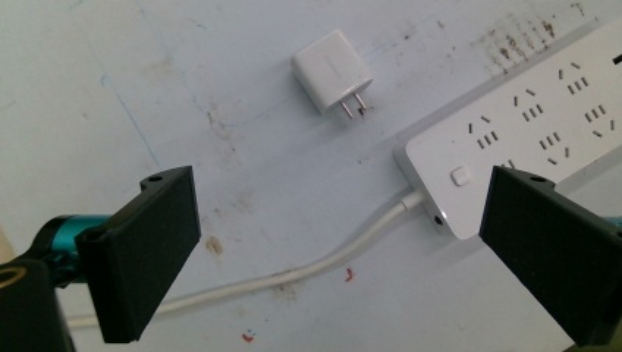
Question: How much distance lies between the spot at pixel <126, 16> and the spot at pixel <418, 126>, point to point? Measure in cm. Number only.
Answer: 26.2

Question: How much distance lies between the strip at <530, 123> and the adapter at <333, 71>, point to point? Measure in cm. Number only.
Answer: 15.6

Question: How much distance lies between the spot at pixel <103, 93> and the spot at pixel <21, 40>, point to point? Measure in cm. Number only.
Answer: 8.0

Question: How much distance lies between the spot at pixel <341, 178> and the spot at pixel <373, 295>, point to point? Measure in cm. Number only.
Answer: 10.0

Question: Where along the depth axis is the adapter at <333, 71>, counting from the camera? Measure in cm. Number only.
Answer: 24.2

Question: In this image, is the strip at <530, 123> over 10 cm away from the camera?
Answer: Yes

